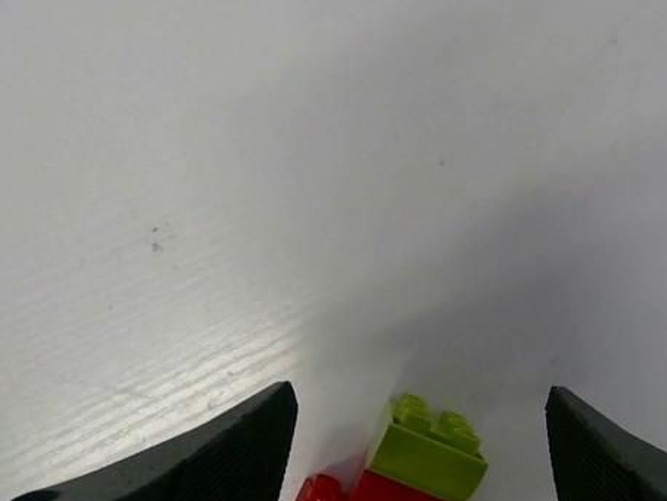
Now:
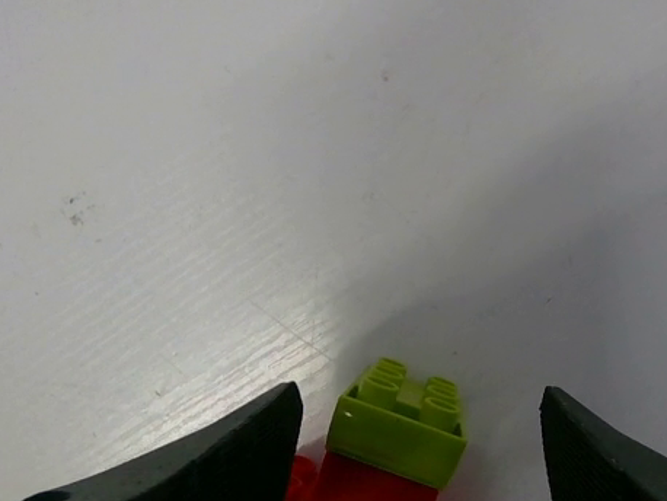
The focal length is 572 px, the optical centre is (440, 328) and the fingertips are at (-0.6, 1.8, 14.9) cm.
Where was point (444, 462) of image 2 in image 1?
[467, 481]
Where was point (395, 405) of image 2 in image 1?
[429, 432]
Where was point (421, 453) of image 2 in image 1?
[447, 473]
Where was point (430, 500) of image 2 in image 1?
out of view
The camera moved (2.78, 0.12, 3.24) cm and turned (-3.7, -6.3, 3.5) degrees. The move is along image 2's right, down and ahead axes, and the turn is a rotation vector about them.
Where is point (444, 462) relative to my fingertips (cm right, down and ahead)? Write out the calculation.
In image 1: (467, 481)
Lens distortion: small
Without the rotation = (467, 481) rotated by (3.7, 6.3, -3.5) degrees = (538, 440)
Disparity in x = 538 - 444 = 94 px
Pixels from centre = 538 - 440 = 98 px
Depth = (focal length × move right - pixels from centre × move ahead) / disparity = (572 × 2.78 - 98 × 3.24) / 94 = (1590.16 - 317.52) / 94 = 1272.64 / 94 = 13.5 cm
Right of the camera = (x - centre x) × depth / focal length = (444 - 440) × 13.5 / 572 = 0.1 cm
Down from the camera = (y - centre y) × depth / focal length = (462 - 328) × 13.5 / 572 = 3.2 cm
From the fingertips = (right, down, depth) - fingertips = (0.1, 3.2, 13.5) - (-0.6, 1.8, 14.9) = (0.7, 1.4, -1.4) cm
Between the fingers? yes
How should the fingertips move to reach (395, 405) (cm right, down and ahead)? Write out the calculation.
In image 1: (429, 432)
Lens distortion: small
Without the rotation = (429, 432) rotated by (3.7, 6.3, -3.5) degrees = (497, 393)
Disparity in x = 497 - 395 = 102 px
Pixels from centre = 497 - 440 = 57 px
Depth = (focal length × move right - pixels from centre × move ahead) / disparity = (572 × 2.78 - 57 × 3.24) / 102 = (1590.16 - 184.68) / 102 = 1405.48 / 102 = 13.8 cm
Right of the camera = (x - centre x) × depth / focal length = (395 - 440) × 13.8 / 572 = -1.1 cm
Down from the camera = (y - centre y) × depth / focal length = (405 - 328) × 13.8 / 572 = 1.9 cm
From the fingertips = (right, down, depth) - fingertips = (-1.1, 1.9, 13.8) - (-0.6, 1.8, 14.9) = (-0.5, 0.1, -1.1) cm
Between the fingers? yes
